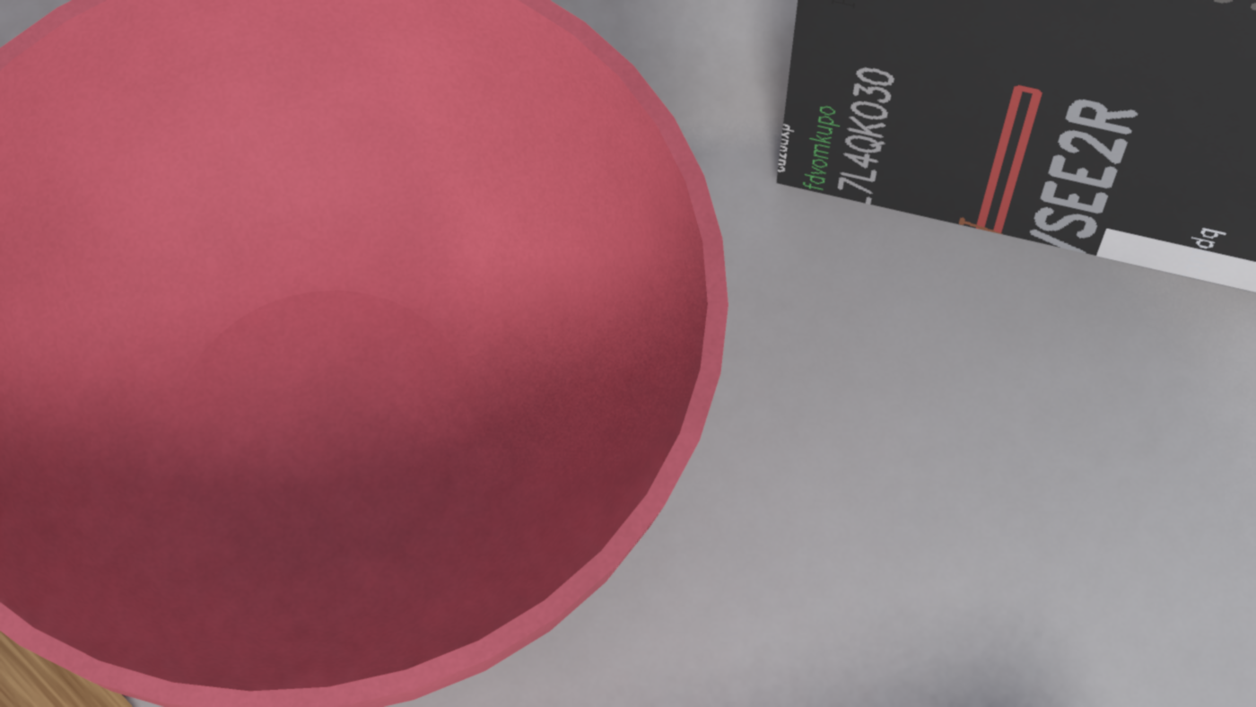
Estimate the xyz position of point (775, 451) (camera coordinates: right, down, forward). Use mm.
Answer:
(24, 16, 390)

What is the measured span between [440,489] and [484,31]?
7.3cm

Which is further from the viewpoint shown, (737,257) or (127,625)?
(737,257)

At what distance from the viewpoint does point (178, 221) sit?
395 millimetres

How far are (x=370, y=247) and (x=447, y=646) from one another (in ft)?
0.26

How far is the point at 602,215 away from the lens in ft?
1.25

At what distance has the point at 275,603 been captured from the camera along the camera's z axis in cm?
37.2

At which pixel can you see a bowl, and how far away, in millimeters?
[335,339], 394 millimeters

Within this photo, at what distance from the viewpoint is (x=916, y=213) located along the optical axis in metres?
0.41

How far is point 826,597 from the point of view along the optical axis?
379 millimetres

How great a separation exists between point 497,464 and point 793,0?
0.11 metres

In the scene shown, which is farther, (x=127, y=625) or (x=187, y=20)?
(x=187, y=20)

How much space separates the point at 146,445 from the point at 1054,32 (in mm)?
157

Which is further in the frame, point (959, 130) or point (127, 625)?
point (959, 130)

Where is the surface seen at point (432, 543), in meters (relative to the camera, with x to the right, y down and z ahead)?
(-0.031, 0.030, 0.378)

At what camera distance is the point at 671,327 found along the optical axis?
1.191 feet

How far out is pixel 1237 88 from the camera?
354 millimetres

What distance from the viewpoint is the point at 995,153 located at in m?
0.39
